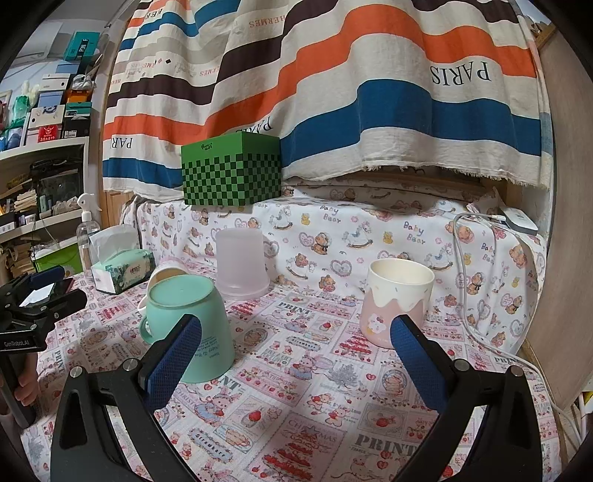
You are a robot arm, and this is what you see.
**The frosted plastic cup at column 242, row 263 is how far from the surface at column 323, row 405 in meters?**
0.257

**Find the distance between the teal mug at column 211, row 322 and the camera. [meters]**
0.191

**Using depth, how far is the teal mug at column 211, row 322 from the surface at column 465, row 124 in meters?**
0.427

**Of the surface at column 226, row 65 and the surface at column 465, row 124, which sits deeper in the scene?**
surface at column 226, row 65

**Give the depth of the frosted plastic cup at column 242, row 263 relative to the camera. [meters]**
0.369

**What is the depth value of the surface at column 323, row 405 in meters?**
0.175

**Give me the range from the camera to the surface at column 251, row 89. [meters]**
0.404

